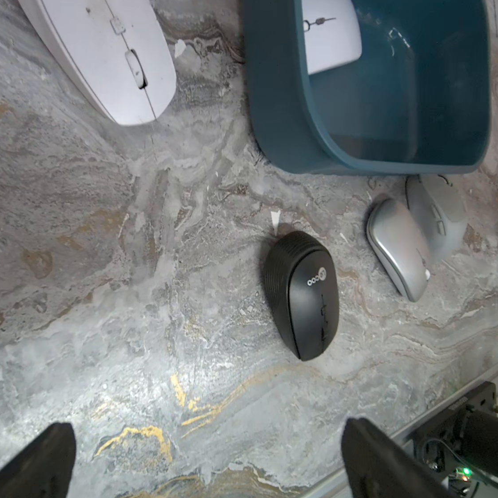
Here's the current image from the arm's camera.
Printed on a clear overhead transparency and flipped over, which side of the black mouse at pixel (300, 283) would the grey-white mouse at pixel (436, 207) show up on, left or right?
Answer:
Left
With a gradient filter shading the lower part of the frame, which of the grey-white mouse at pixel (436, 207) or the black mouse at pixel (300, 283) receives heavier shading?
Answer:
The black mouse
Which side of the frame, left or right, is free of the grey-white mouse at pixel (436, 207)?
Answer:
Left
Which of the black mouse at pixel (300, 283) or the grey-white mouse at pixel (436, 207) sits with a smaller gap to the image's upper border?
Answer:
The grey-white mouse
